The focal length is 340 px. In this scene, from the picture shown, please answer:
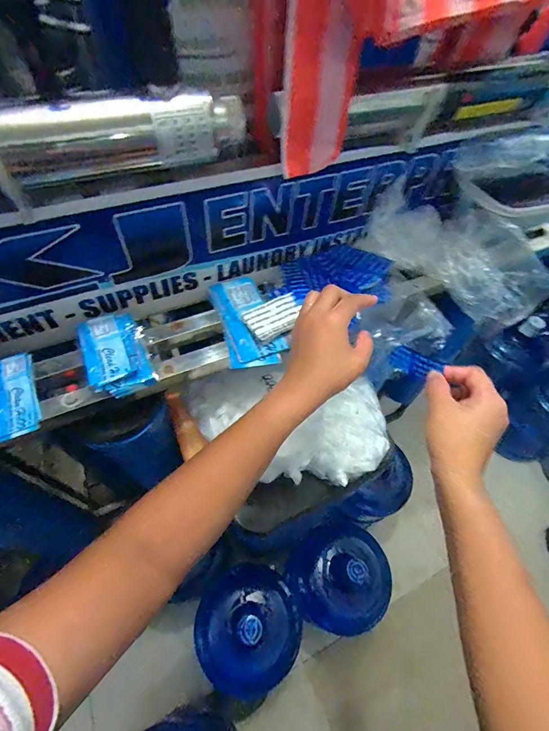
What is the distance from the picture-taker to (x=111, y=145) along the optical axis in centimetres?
29.2

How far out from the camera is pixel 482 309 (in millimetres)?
514

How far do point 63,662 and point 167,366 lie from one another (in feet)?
0.89

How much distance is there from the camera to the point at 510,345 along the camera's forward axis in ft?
4.36

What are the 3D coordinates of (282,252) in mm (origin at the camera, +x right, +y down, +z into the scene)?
(12, -165, 497)

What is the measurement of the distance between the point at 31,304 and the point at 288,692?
3.990 feet

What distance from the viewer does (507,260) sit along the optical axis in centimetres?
52.8

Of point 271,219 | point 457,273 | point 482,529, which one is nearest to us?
point 482,529

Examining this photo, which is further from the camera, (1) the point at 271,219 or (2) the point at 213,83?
(1) the point at 271,219

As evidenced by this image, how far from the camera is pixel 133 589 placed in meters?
0.27

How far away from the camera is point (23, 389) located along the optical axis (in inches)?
14.87

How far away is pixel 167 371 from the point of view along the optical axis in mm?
407

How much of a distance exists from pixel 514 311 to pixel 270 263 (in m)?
0.38

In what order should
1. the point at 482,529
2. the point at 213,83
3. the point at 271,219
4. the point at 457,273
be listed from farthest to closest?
the point at 457,273, the point at 271,219, the point at 213,83, the point at 482,529

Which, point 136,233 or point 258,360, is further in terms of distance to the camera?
point 258,360

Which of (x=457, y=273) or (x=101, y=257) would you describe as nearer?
(x=101, y=257)

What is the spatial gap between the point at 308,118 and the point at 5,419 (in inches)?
17.21

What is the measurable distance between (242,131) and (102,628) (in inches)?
17.48

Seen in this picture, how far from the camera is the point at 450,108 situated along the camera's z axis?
15.90 inches

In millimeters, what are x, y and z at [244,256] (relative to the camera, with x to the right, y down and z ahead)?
(-41, -151, 473)

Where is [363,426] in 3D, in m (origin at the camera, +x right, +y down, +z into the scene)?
(0.153, 0.104, 0.585)

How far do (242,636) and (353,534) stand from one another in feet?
1.24

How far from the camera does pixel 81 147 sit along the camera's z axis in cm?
28.2
